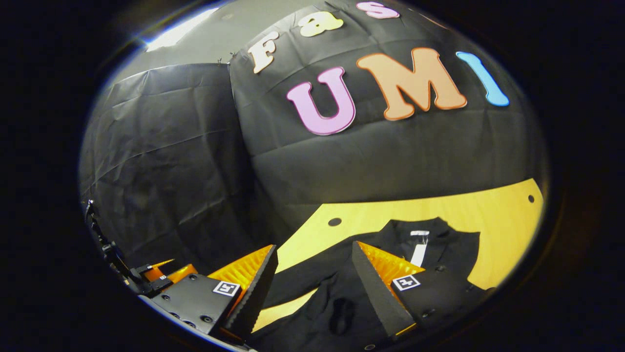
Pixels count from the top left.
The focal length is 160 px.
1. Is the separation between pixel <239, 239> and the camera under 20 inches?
no
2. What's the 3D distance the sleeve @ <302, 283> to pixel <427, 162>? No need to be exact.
It's about 26 inches.
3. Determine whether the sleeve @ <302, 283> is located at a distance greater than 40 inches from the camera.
no
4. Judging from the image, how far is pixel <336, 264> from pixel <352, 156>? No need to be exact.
Straight line: 19 inches.
